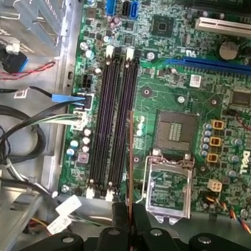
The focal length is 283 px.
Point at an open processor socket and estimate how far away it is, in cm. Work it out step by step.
Pixel: (168, 164)
Opposite edges: (165, 217), (169, 161)
Size in pixels = sqrt((169 - 165)^2 + (217 - 161)^2) = 56 px
True size ≈ 5.9 cm
Depth = focal length * true size / size in pixels = 283 * 5.9 / 56 = 29.8 cm
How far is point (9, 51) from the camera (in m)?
0.244
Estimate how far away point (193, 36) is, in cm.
30.3
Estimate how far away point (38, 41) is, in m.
0.236
